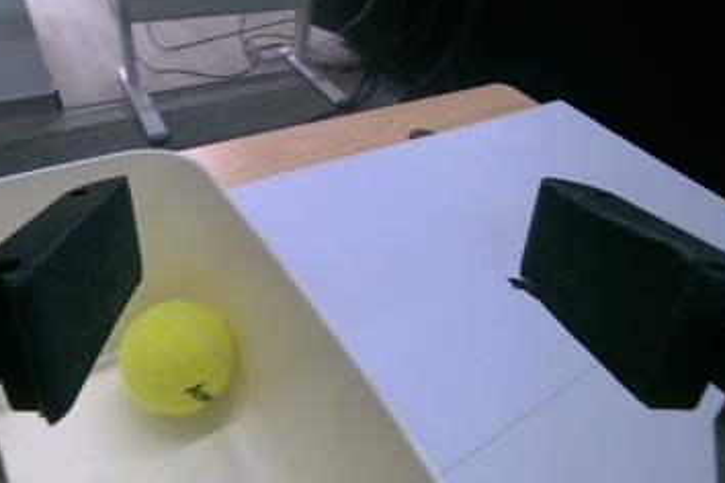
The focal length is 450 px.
Input: Width of the tennis ball @ <177, 357> please. (in millimetres) Answer in a sentence.
Output: The physical width of the tennis ball @ <177, 357> comes out to 66 millimeters.
Input: i need the depth for the tennis ball @ <177, 357>
(in millimetres) Answer in a sentence.
Output: The estimated depth of the tennis ball @ <177, 357> from the camera is 243 millimeters.
